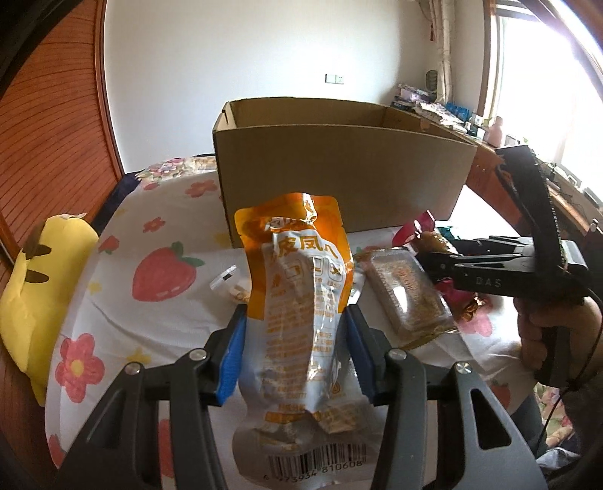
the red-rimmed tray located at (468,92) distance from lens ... Can't see any red-rimmed tray.
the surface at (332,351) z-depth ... 0.091 m.
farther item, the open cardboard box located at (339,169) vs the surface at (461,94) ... The surface at (461,94).
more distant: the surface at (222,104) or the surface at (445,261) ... The surface at (222,104).
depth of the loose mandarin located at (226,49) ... No loose mandarin visible.
